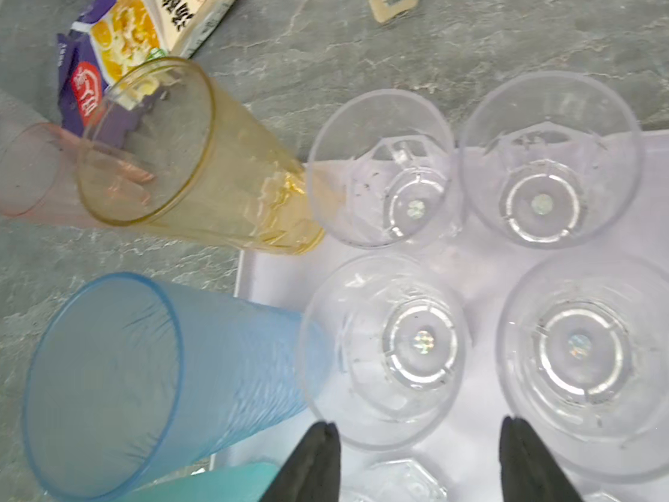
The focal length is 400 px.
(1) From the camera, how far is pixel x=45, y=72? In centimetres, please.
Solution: ~53.6 cm
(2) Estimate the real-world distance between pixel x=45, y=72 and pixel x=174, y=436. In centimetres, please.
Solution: ~52.3 cm
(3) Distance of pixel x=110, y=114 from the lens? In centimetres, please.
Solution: ~23.3 cm
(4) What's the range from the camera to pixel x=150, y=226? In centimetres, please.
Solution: ~20.4 cm
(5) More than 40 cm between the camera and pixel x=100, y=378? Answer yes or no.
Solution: no
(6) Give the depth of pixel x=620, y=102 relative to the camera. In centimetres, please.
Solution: ~15.7 cm
